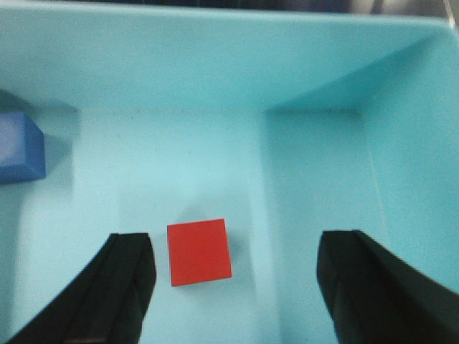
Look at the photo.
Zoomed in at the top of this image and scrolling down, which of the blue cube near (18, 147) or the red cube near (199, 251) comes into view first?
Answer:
The blue cube.
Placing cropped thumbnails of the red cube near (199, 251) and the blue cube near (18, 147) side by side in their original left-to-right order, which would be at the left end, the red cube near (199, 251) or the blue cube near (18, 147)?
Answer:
The blue cube.
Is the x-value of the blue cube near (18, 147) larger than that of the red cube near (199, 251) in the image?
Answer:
No.
